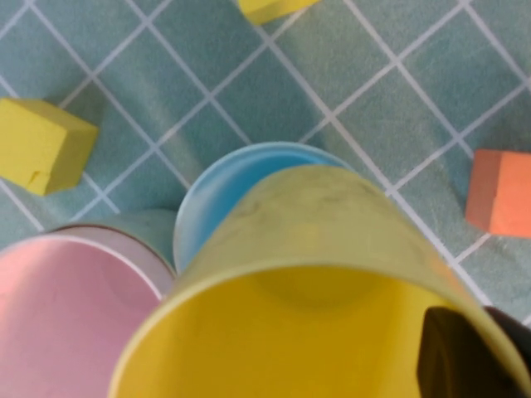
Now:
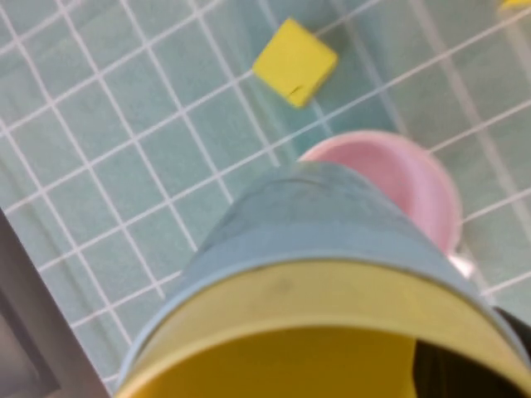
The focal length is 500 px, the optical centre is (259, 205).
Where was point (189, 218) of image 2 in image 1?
out of view
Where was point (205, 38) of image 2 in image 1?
out of view
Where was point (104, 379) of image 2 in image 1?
out of view
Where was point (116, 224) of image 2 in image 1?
out of view
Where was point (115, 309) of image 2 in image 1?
out of view
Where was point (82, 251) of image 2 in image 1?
out of view
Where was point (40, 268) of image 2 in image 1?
out of view
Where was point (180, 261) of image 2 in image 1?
out of view
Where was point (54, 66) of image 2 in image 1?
out of view
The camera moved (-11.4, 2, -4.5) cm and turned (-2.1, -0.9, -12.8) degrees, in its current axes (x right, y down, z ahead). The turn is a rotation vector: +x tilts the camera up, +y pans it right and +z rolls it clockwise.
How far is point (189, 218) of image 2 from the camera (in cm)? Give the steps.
Match in image 1: out of view, so can't triangulate
Depth ≈ 33.4 cm
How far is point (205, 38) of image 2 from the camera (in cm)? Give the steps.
Match in image 1: out of view, so can't triangulate
Depth ≈ 31.4 cm
